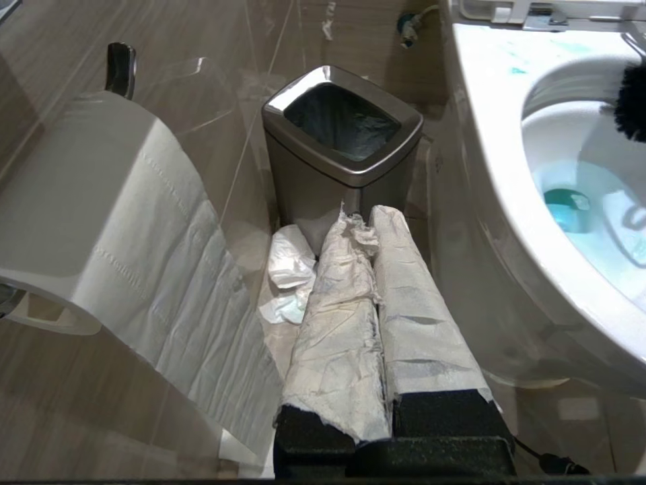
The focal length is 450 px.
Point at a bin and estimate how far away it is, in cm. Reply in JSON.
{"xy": [342, 128], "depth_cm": 80.7}
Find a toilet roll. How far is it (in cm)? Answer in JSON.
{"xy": [99, 236], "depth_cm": 19.3}
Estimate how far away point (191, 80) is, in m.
0.485
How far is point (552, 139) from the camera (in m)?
0.644
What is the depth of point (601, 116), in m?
0.625
